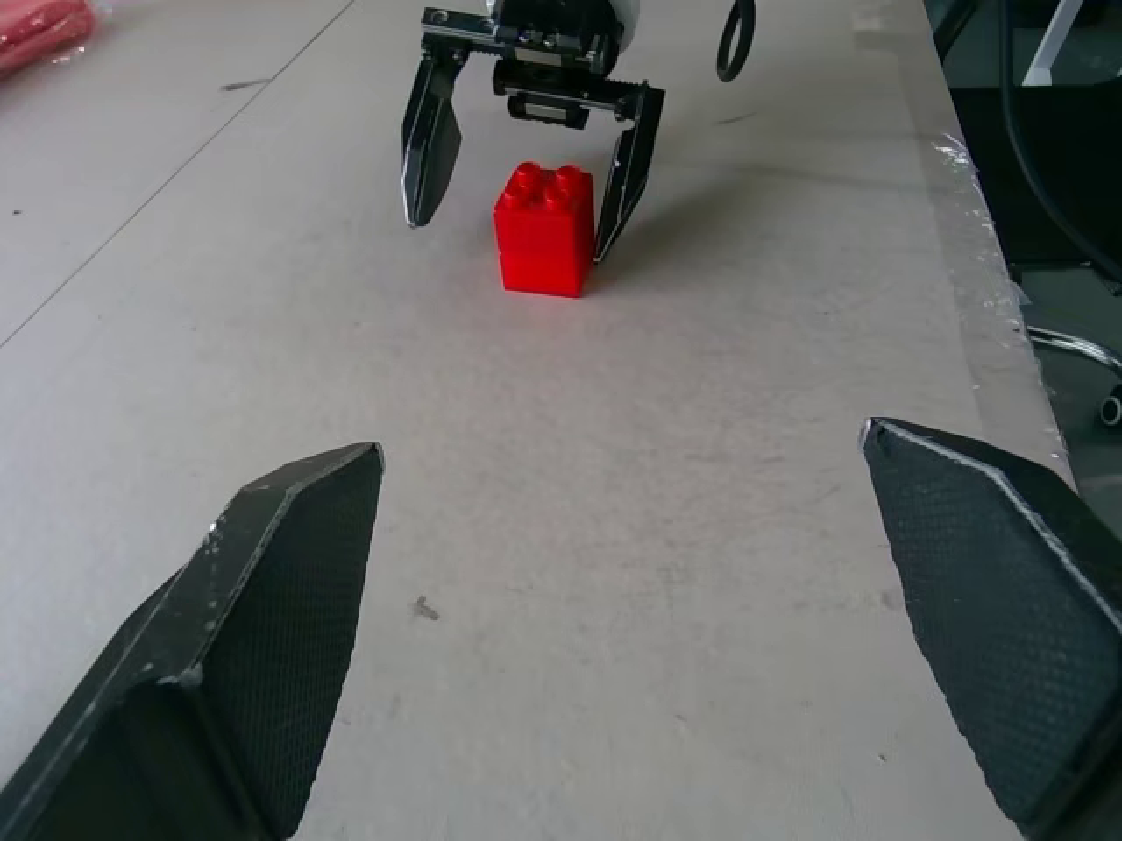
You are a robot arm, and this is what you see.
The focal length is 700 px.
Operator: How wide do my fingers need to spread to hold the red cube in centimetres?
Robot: 3.7 centimeters
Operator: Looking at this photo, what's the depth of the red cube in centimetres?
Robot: 24.6 centimeters
